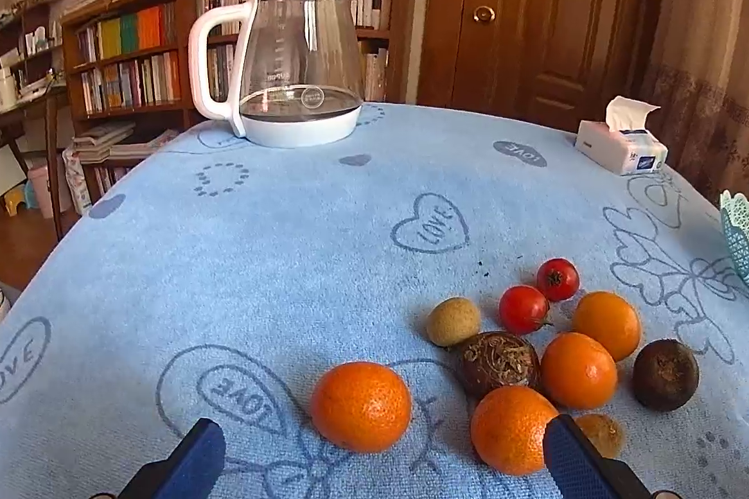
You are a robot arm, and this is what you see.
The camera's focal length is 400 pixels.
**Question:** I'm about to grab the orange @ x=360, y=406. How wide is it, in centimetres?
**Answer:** ~3.8 centimetres.

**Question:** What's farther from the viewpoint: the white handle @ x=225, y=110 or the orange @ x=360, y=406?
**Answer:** The white handle.

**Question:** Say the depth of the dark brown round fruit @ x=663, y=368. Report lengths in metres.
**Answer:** ~0.177 metres.

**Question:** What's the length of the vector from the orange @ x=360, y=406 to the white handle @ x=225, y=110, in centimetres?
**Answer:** ~39.2 centimetres.

